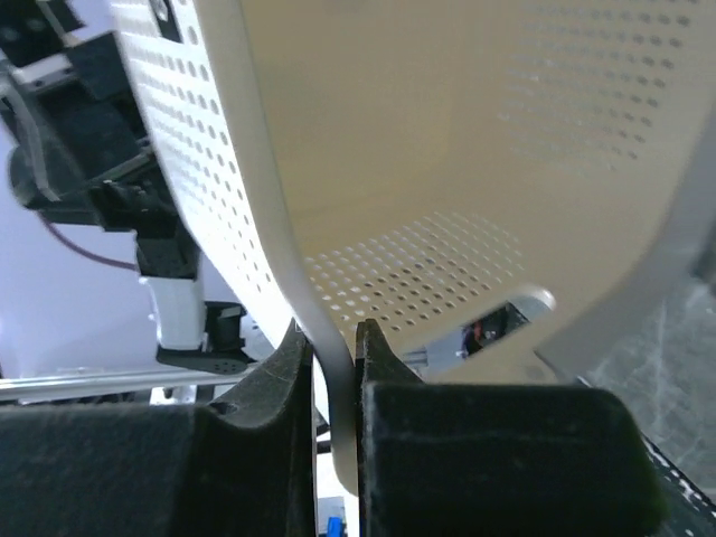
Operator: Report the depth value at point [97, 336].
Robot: about 76 cm
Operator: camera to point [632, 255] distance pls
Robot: about 26 cm
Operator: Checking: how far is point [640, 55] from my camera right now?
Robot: about 25 cm
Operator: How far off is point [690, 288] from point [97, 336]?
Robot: about 83 cm
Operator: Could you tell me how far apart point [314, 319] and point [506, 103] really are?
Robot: about 24 cm
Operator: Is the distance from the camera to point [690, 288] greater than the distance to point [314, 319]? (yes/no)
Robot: yes
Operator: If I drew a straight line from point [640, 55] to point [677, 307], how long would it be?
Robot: about 15 cm
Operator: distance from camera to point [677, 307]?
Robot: about 27 cm
